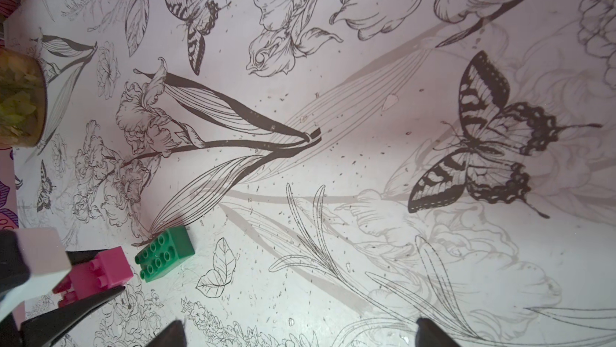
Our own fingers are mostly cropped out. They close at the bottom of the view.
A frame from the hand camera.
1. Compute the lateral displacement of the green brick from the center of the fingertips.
Left 130 mm.
